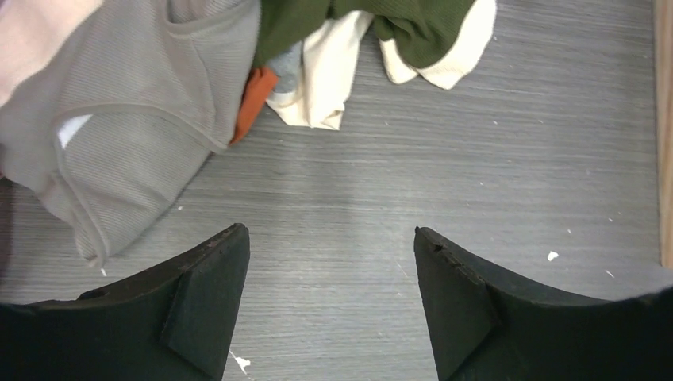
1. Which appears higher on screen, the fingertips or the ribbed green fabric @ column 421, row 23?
the ribbed green fabric @ column 421, row 23
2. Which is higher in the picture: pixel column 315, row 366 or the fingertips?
the fingertips
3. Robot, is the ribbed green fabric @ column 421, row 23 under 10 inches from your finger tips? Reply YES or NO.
YES
